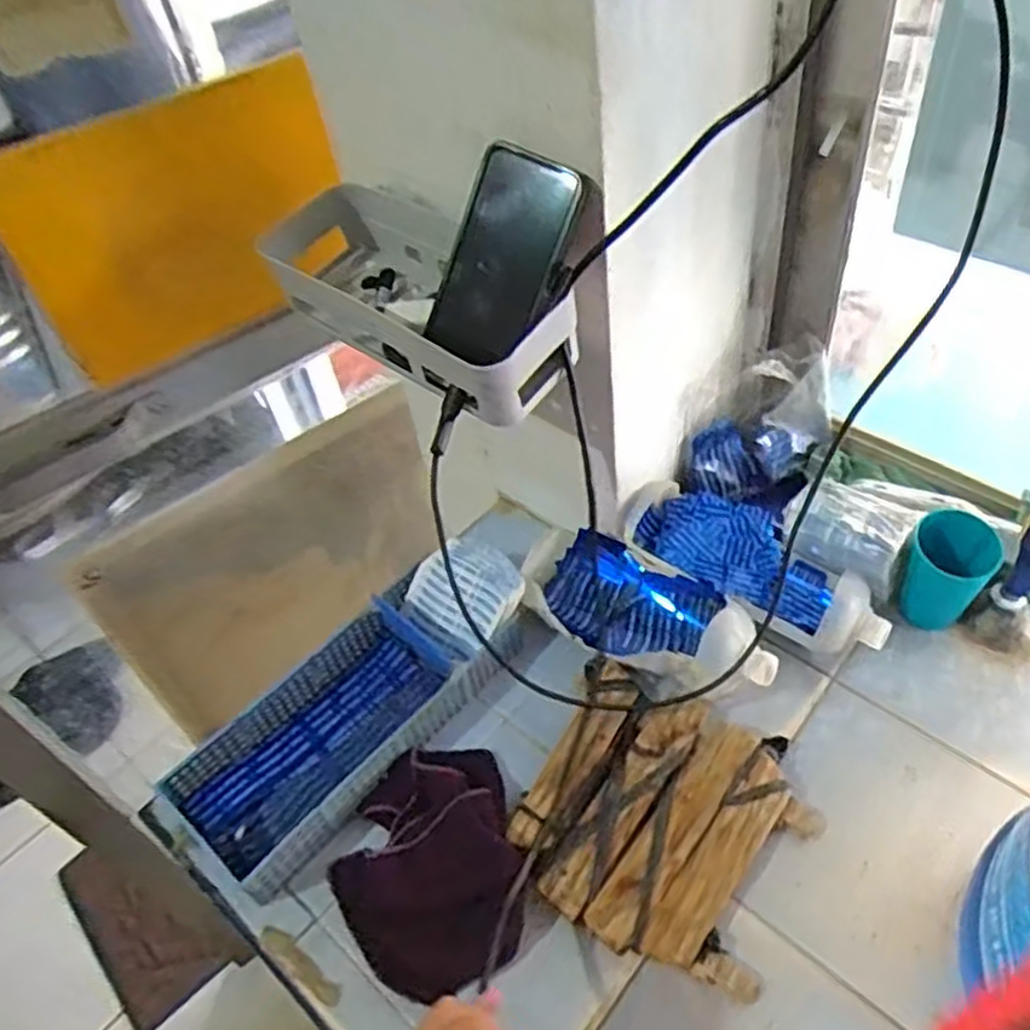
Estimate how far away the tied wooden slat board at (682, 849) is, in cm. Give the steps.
Opposite edges: (570, 720), (820, 832)
Actual span ≈ 20.6 cm
Span in the image = √((820 − 570)² + (832 − 720)²) = 274 px
Focal length ≈ 820 px
Distance = focal length × actual span / span in the image = 820 × 20.6 / 274 = 61.6 cm
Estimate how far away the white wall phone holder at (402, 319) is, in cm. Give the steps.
Opposite edges: (281, 221), (559, 380)
Actual span ≈ 24.7 cm
Span in the image = √((559 − 281)² + (380 − 221)²) = 320 px
Distance = focal length × actual span / span in the image = 820 × 24.7 / 320 = 63.3 cm
